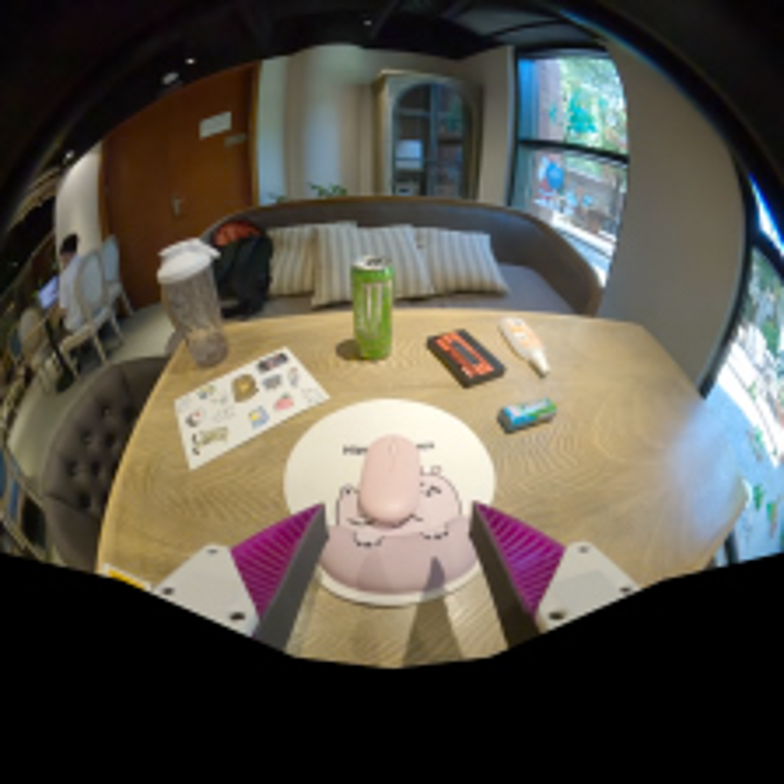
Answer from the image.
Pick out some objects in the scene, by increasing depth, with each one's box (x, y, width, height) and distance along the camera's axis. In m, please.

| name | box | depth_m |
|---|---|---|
| pink computer mouse | [357, 434, 63, 91] | 0.311 |
| round white mouse pad | [284, 399, 213, 126] | 0.334 |
| clear plastic bottle | [158, 242, 70, 126] | 0.371 |
| green drink can | [350, 256, 46, 104] | 0.377 |
| sticker sheet | [175, 346, 154, 123] | 0.403 |
| black and red cassette | [427, 329, 77, 59] | 0.453 |
| white orange glue bottle | [500, 315, 50, 59] | 0.498 |
| black backpack | [214, 234, 59, 84] | 1.034 |
| striped pillow | [312, 224, 122, 84] | 1.110 |
| striped pillow | [416, 228, 92, 66] | 1.135 |
| striped pillow | [266, 224, 49, 74] | 1.147 |
| grey sofa | [203, 196, 399, 122] | 1.271 |

